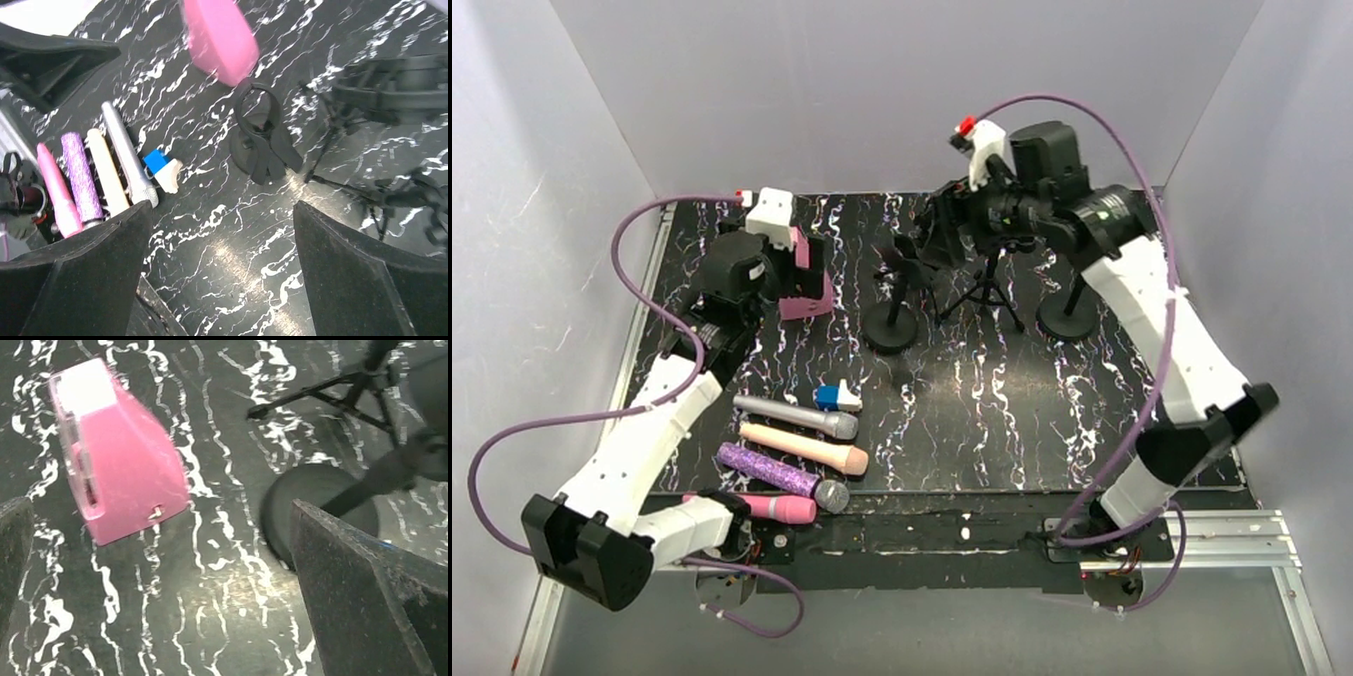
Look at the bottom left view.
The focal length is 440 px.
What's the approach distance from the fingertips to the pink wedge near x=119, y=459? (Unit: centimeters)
12.1
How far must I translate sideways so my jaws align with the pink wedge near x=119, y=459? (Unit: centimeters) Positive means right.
-3.2
